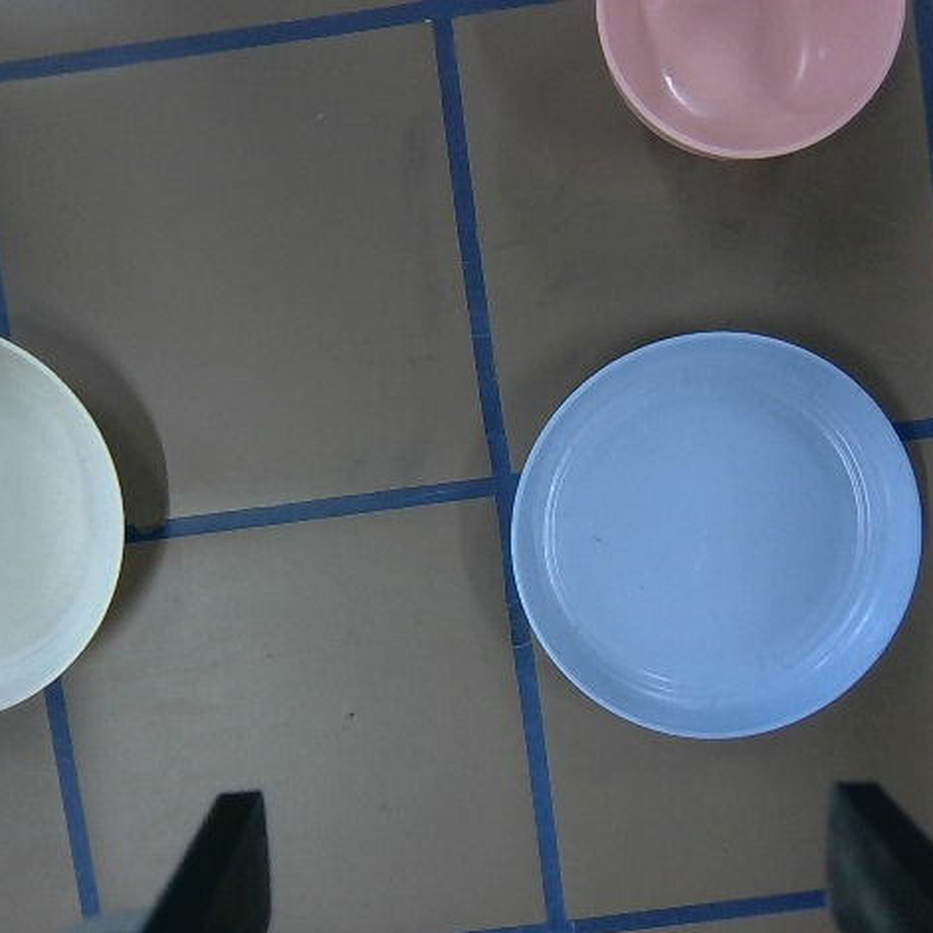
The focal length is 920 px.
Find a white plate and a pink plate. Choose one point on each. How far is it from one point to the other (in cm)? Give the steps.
White plate: pixel (718, 519), depth ~ 47.0 cm
Pink plate: pixel (731, 78), depth ~ 45.2 cm
Offset across the image ~ 21.8 cm
Depth offset = 47.0 - 45.2 = 1.8 cm
Total distance = sqrt(offset across the image**2 + depth offset**2) = sqrt(21.8**2 + 1.8**2) = 21.9 cm
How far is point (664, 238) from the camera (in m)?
0.47
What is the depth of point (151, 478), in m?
0.48
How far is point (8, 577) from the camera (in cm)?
47.6
